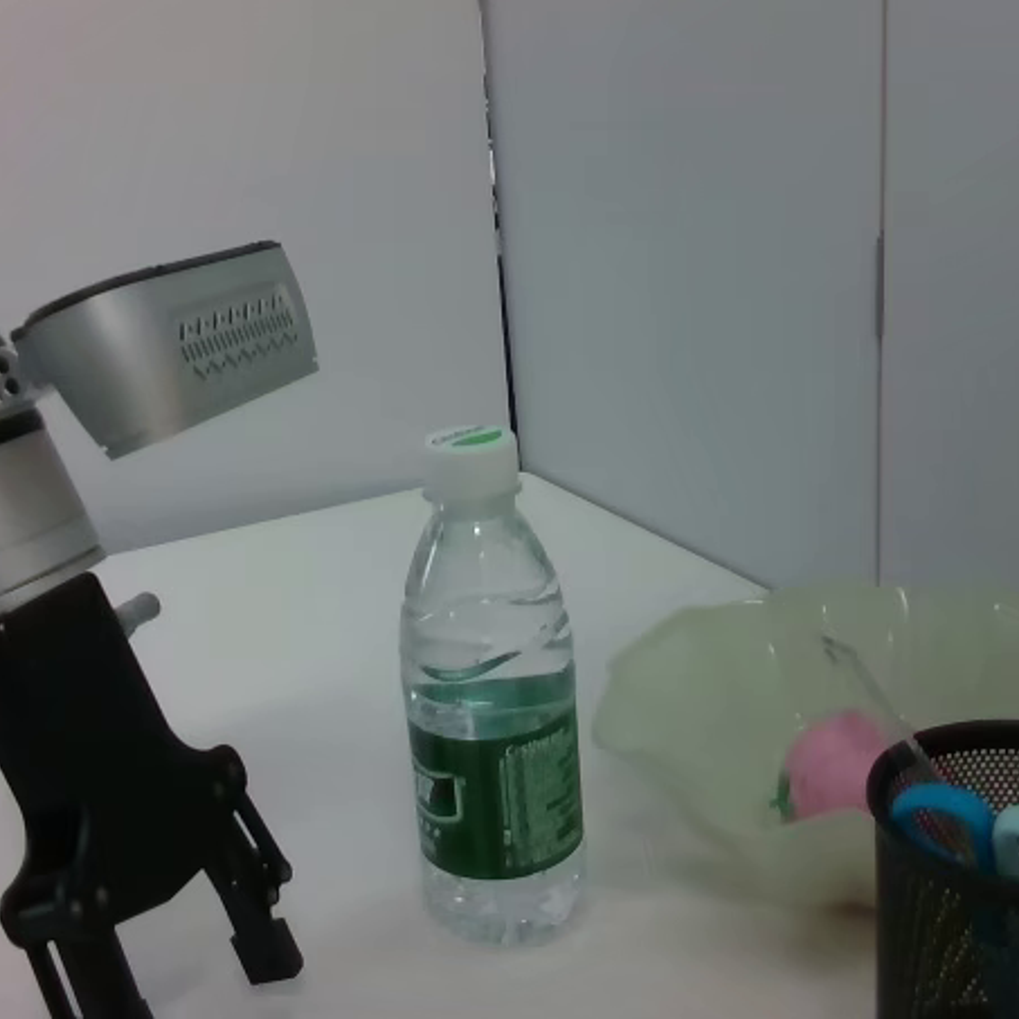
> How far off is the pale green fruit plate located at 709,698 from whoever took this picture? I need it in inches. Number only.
22.6
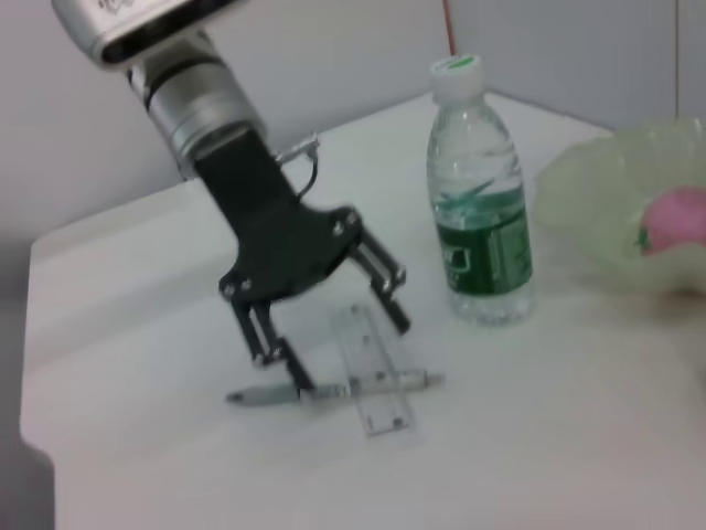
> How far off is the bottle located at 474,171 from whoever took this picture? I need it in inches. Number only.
15.7
